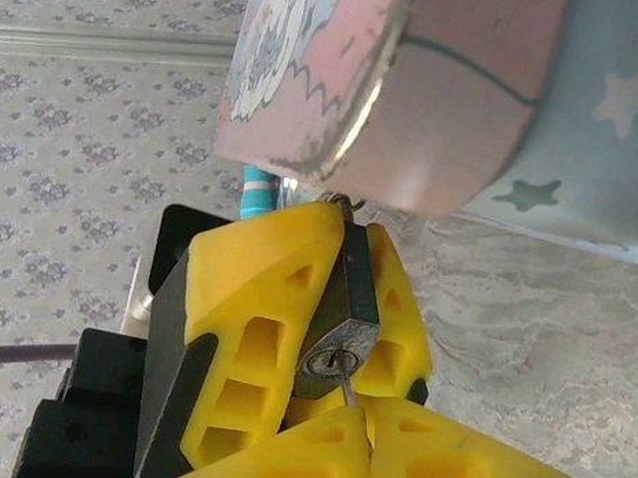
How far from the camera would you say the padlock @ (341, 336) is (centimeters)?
11.0 centimeters.

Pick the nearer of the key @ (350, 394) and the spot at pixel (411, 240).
The key @ (350, 394).

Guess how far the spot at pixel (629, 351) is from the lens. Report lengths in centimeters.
14.6 centimeters.

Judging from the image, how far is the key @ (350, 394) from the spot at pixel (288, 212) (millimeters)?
42 millimeters.

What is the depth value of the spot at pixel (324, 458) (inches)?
2.9 inches.

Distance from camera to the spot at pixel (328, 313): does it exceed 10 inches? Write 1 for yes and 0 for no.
0

